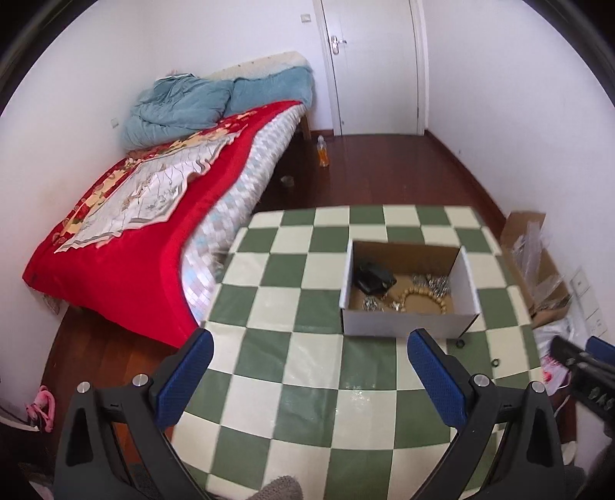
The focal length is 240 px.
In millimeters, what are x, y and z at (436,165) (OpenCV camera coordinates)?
(988, -744, 1535)

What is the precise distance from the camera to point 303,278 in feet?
1.341

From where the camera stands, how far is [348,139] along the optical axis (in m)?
2.045

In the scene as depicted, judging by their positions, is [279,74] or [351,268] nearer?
[351,268]

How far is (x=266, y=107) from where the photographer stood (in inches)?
57.38

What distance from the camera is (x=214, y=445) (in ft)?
0.752

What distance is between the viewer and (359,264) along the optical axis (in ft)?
1.233

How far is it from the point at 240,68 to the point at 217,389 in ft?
7.939

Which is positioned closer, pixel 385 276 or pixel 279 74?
pixel 385 276

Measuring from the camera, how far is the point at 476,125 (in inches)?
40.68

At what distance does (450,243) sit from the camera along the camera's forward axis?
0.408 meters

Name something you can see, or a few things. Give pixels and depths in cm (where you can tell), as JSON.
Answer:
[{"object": "open white cardboard box", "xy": [409, 323], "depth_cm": 27.1}, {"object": "wooden bead bracelet", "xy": [423, 298]}, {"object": "bottle", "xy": [323, 152], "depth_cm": 160.4}, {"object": "door", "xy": [373, 65], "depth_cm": 155.0}, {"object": "red blanket", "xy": [153, 256], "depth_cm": 44.1}, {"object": "green-and-cream checkered table", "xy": [308, 369], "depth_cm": 29.8}]

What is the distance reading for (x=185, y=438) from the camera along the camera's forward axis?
0.764 feet

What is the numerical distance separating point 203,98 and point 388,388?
211.8 cm

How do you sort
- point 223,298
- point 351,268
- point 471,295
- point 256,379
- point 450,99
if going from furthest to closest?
point 450,99, point 223,298, point 351,268, point 256,379, point 471,295

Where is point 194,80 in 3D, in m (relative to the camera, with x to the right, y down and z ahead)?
(-1.055, -1.662, 1.503)

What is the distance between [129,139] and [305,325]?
214.3cm

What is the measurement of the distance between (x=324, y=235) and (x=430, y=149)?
1924 mm
